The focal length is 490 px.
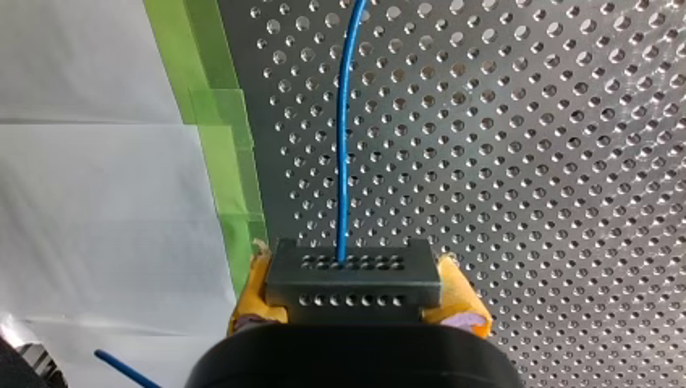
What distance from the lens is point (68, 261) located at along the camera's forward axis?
48.5 centimetres

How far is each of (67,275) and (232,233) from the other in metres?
0.205

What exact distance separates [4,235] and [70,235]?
0.246 ft

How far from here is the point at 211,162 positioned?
1.270ft

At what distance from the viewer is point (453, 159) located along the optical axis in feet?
1.192

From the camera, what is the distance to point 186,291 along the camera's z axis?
476 mm

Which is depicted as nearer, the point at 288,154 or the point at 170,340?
the point at 288,154

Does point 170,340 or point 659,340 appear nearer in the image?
point 659,340

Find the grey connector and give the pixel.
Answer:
[353,280]

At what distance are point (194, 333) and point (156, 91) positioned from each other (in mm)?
261

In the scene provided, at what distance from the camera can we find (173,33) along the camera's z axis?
33.4 centimetres

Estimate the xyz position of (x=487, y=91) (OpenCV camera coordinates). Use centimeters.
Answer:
(9.9, -8.1, 33.8)

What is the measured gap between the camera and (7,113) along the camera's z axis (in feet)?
1.287

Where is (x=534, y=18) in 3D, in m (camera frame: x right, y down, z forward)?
(0.119, -0.119, 0.307)

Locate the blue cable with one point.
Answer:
[343,146]

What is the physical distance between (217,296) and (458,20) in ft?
1.064

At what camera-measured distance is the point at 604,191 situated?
1.200 feet

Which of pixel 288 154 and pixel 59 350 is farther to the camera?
pixel 59 350

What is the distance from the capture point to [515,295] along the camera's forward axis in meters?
0.429
